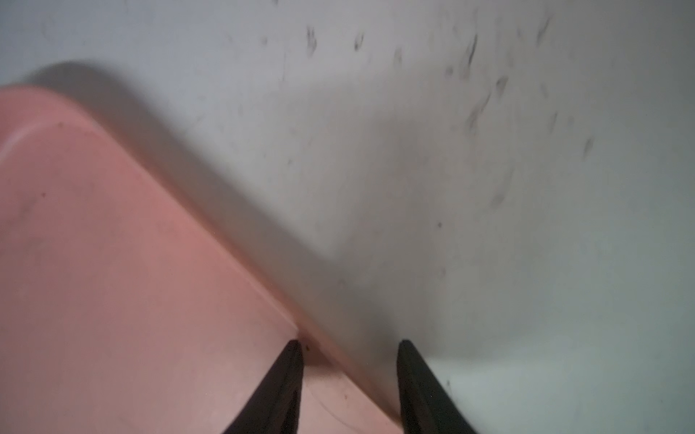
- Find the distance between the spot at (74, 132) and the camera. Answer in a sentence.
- That's 9 centimetres.
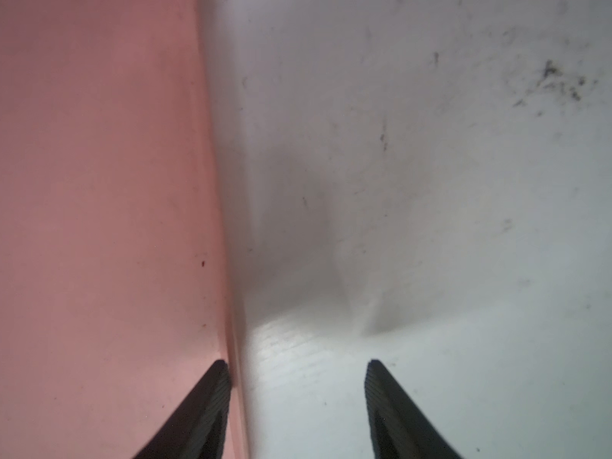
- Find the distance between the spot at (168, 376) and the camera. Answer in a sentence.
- That's 11 centimetres.
